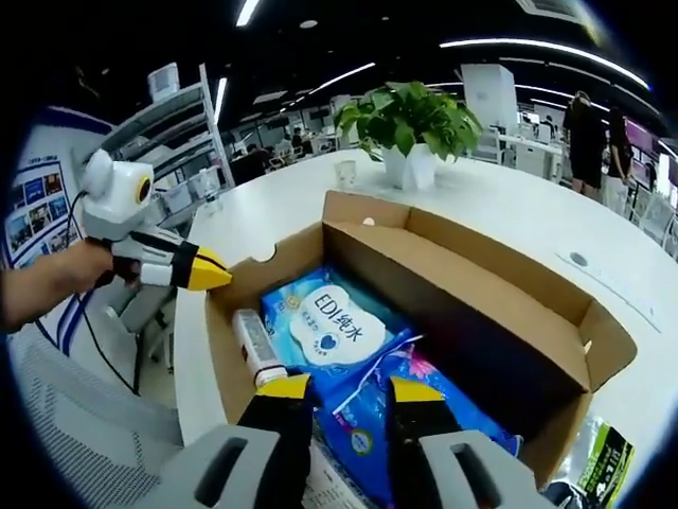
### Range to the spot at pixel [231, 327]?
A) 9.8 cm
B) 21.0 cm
B

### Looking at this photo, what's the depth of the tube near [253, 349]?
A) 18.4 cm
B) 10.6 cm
A

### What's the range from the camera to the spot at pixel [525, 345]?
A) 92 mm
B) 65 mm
A

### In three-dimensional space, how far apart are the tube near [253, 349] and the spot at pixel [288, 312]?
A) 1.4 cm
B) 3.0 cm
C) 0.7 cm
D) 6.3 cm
D

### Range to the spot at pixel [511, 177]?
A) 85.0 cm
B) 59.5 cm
B

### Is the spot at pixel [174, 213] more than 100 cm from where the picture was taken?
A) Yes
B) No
A

